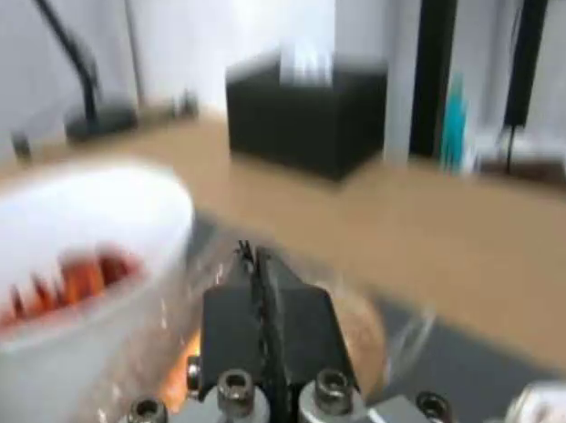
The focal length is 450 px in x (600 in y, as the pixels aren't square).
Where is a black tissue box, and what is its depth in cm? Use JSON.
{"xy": [308, 112], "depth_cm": 58.2}
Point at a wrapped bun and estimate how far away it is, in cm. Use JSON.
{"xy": [366, 331], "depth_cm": 29.7}
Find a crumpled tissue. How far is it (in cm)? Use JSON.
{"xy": [550, 408], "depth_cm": 24.4}
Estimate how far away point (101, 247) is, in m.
0.464
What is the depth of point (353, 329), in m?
0.294
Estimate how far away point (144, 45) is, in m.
1.015
